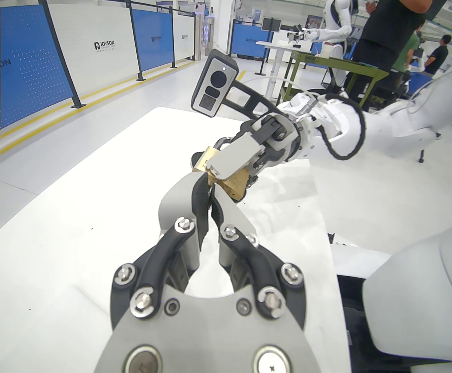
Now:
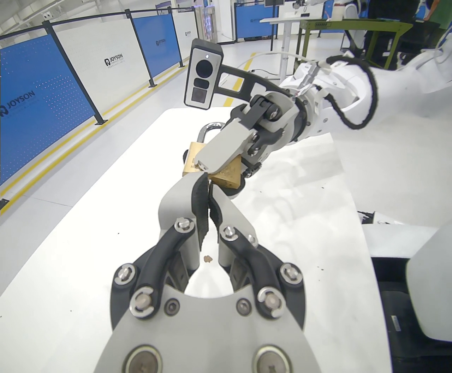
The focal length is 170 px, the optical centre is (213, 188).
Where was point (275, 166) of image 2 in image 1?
[260, 180]
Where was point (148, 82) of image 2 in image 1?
[136, 75]
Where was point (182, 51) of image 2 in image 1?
[176, 52]
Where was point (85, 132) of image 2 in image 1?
[58, 113]
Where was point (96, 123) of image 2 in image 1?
[72, 105]
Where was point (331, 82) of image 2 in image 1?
[322, 115]
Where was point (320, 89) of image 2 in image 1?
[314, 119]
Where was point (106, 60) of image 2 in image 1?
[96, 43]
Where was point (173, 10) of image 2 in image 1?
[173, 10]
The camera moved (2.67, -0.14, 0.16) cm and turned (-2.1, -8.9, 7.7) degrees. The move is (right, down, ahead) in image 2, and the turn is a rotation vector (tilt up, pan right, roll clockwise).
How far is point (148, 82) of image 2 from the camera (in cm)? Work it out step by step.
Same point in image 1: (136, 75)
Lens distortion: small
With the camera's turn undone = (136, 75) rotated by (2.1, 8.9, -7.7) degrees = (151, 83)
Parallax in x = 151 - 148 = 3 px, too small to triangulate
Depth ≈ 301.0 cm
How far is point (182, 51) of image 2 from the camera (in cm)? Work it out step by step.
Same point in image 1: (176, 52)
Lens distortion: too large to triangulate
Depth ≈ 370.8 cm
